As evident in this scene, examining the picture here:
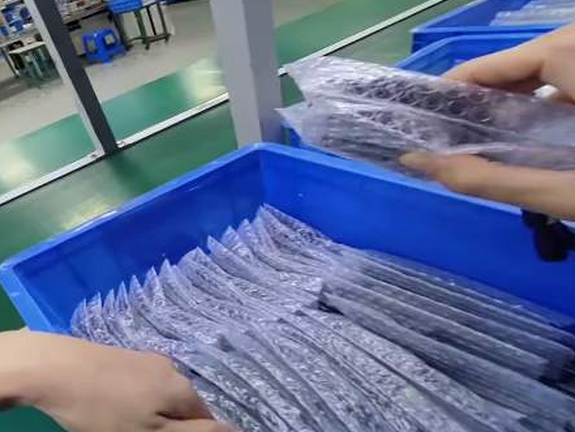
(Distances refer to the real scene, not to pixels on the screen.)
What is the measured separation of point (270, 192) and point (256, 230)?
64 mm

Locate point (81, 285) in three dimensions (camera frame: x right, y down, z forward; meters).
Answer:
(-0.206, 0.109, 0.424)

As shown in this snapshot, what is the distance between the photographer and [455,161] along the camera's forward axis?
23.6cm

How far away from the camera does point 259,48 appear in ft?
1.503

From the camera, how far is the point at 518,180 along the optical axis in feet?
0.766

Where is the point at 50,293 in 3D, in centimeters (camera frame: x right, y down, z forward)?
(-22.6, 11.5, 38.8)

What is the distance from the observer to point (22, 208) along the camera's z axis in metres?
0.708

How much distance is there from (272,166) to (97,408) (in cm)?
38.8

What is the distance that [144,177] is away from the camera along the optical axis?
827 millimetres

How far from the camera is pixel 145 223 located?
451mm

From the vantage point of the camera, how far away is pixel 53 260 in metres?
0.374

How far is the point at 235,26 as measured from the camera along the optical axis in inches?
17.04

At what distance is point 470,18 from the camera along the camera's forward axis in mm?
883

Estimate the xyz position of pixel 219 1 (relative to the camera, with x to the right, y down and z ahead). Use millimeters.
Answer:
(-54, -277, 413)
